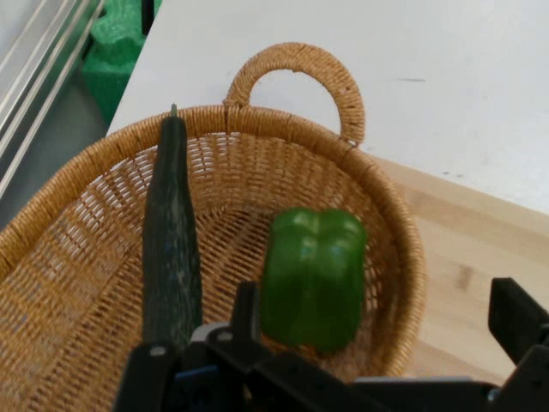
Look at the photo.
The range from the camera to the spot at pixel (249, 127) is 387 mm.
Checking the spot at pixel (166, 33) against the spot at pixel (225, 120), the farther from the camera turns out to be the spot at pixel (166, 33).
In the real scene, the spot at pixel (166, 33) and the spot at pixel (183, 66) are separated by 61 mm, point to point.
